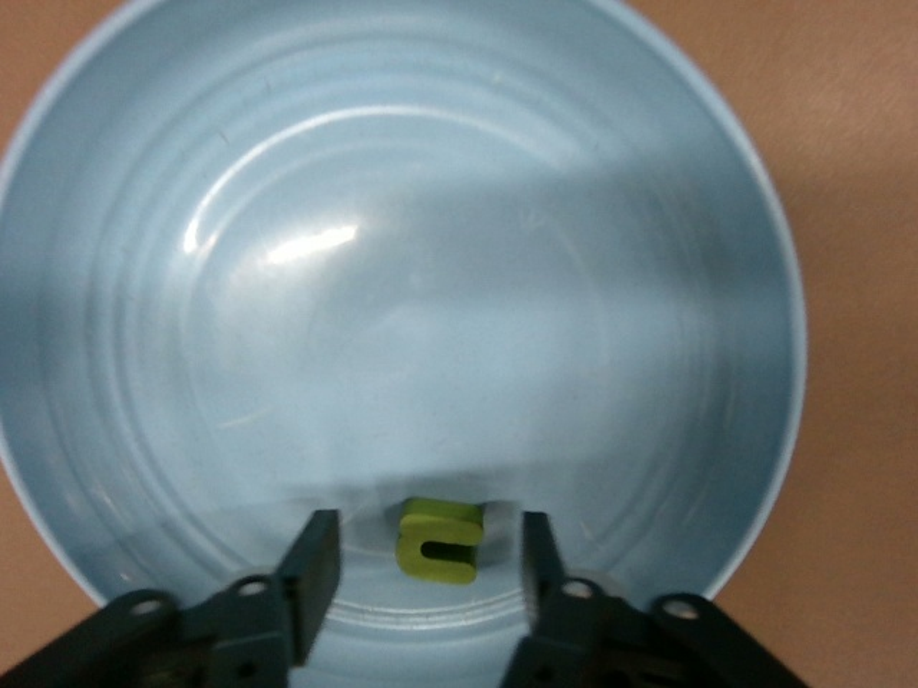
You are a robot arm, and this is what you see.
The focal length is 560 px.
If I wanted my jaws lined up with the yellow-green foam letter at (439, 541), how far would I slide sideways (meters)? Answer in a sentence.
It's 0.004 metres to the right.
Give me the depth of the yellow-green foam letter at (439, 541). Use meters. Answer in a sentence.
The yellow-green foam letter at (439, 541) sits about 0.158 metres away.
